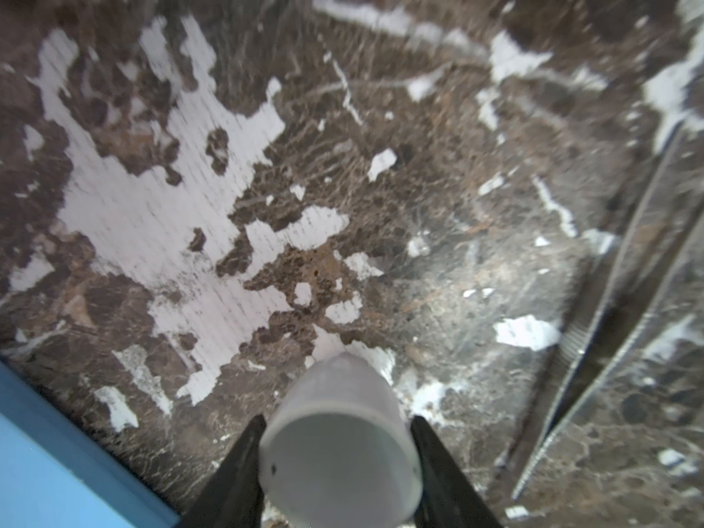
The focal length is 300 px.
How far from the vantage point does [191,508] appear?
0.195 feet

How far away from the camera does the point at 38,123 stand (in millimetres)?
104

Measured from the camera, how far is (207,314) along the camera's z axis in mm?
120

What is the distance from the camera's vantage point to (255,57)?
0.317 feet

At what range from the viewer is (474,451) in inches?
5.16

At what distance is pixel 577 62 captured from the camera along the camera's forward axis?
0.094m

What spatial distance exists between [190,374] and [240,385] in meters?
0.023

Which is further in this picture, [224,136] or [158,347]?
[158,347]

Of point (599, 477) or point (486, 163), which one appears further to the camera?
point (599, 477)

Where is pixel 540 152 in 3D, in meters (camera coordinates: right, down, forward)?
(0.062, -0.034, 0.101)

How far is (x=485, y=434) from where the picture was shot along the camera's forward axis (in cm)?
12.9

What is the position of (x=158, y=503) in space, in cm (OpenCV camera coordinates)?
(-9.7, 11.2, 14.2)

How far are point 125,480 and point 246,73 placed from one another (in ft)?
0.586

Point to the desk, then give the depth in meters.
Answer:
(428,206), 0.106 meters

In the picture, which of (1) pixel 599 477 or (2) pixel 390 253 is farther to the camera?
(1) pixel 599 477

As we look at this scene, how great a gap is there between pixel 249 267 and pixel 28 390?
4.82 inches

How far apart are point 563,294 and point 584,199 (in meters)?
0.032

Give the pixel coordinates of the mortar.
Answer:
(337,456)

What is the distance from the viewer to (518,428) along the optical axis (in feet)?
0.418
